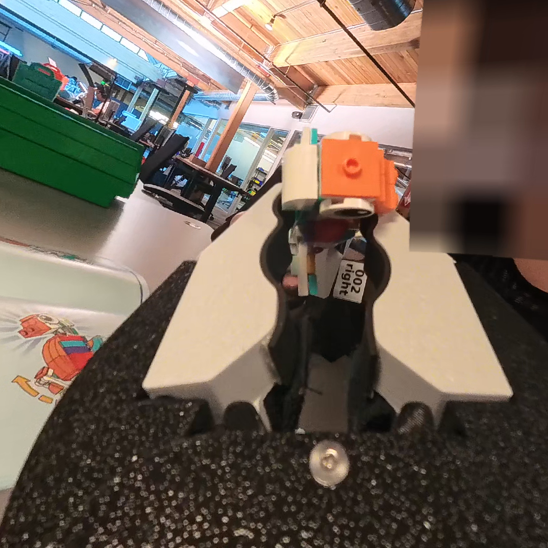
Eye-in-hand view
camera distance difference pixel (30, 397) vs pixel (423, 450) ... 12.6 centimetres
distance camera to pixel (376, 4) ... 231.6 centimetres
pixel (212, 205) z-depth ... 462.6 centimetres
